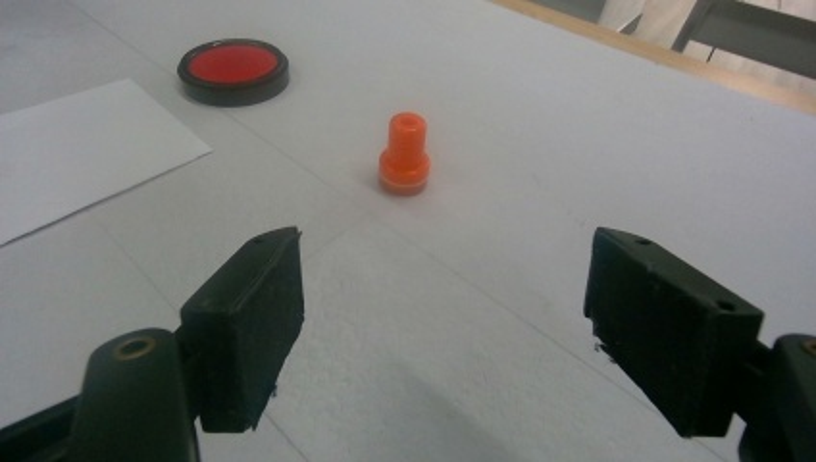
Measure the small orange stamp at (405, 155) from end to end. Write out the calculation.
True size ≈ 4.0 cm
Endpoints: (405, 112), (405, 195)
Size in pixels = 195 − 112 = 83 px
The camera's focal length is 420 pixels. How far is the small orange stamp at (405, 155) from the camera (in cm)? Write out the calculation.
Distance = focal length × true size / size in pixels = 420 × 4.0 / 83 = 20.2 cm
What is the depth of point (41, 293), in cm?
16.2
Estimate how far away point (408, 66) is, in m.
0.309
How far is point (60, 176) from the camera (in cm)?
20.7
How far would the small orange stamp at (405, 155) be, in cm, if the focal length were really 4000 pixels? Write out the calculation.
Distance = focal length × true size / size in pixels = 4000 × 4.0 / 83 = 192.8 cm
